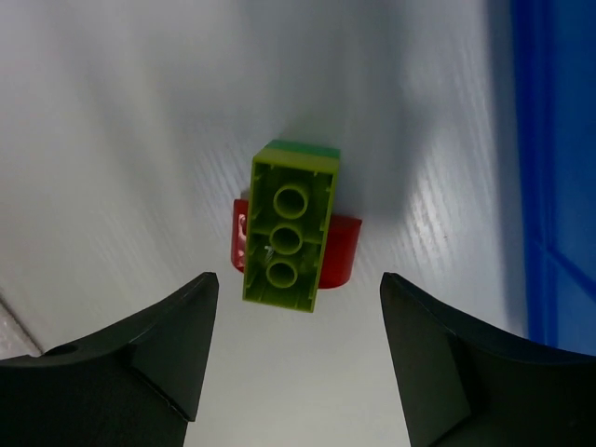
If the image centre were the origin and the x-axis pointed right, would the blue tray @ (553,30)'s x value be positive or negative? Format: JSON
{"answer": "positive"}
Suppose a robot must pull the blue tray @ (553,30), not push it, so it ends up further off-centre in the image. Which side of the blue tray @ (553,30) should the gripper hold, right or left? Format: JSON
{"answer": "right"}
